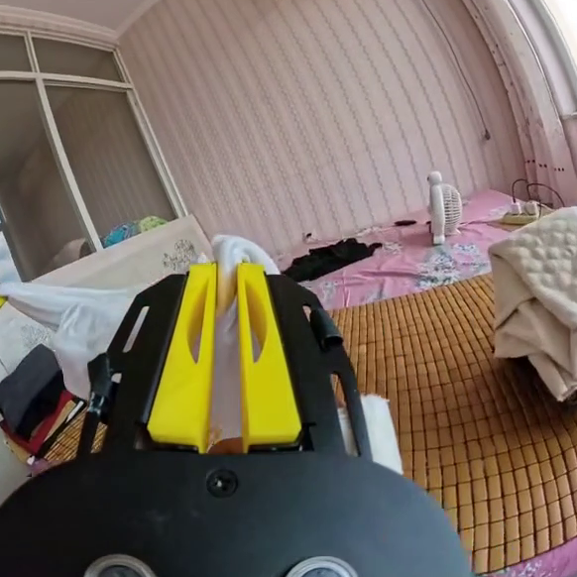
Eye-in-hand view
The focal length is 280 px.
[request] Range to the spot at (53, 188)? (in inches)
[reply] 51.7
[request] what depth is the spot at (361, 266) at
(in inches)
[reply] 56.1
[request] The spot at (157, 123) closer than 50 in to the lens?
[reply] no
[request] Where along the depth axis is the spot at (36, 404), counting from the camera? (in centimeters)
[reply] 69.0
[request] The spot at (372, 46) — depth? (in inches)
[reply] 58.5
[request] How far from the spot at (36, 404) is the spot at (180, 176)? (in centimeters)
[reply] 213.6
